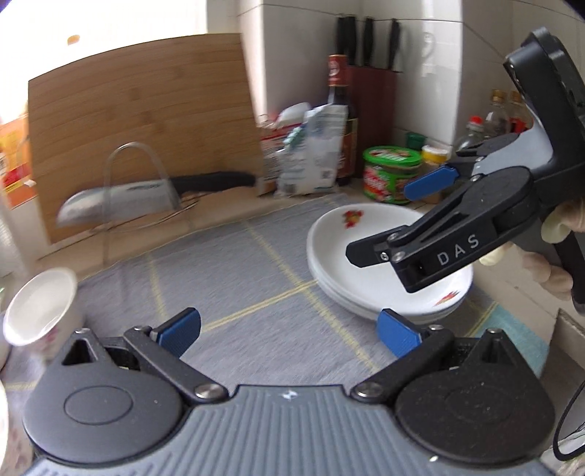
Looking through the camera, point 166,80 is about 313 millimetres away.
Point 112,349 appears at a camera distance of 82 millimetres.
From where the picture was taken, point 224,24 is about 412 millimetres away.
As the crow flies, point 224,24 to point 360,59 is 293 millimetres.
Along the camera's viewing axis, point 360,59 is 469 millimetres out.
